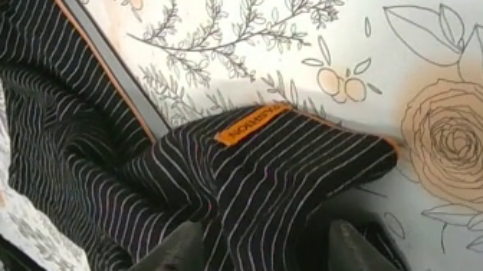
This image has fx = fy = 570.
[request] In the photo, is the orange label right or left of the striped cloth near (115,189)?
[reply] right
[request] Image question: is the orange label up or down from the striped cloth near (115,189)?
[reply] up
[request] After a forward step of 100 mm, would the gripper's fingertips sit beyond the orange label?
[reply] yes
